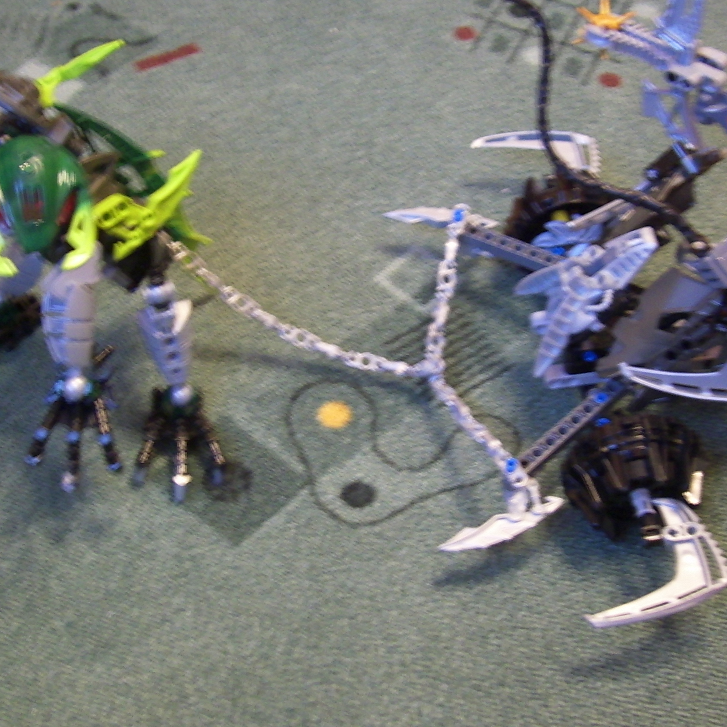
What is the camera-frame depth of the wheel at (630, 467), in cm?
53.0
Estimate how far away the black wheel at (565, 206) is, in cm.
62.4
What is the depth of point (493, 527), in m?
0.52
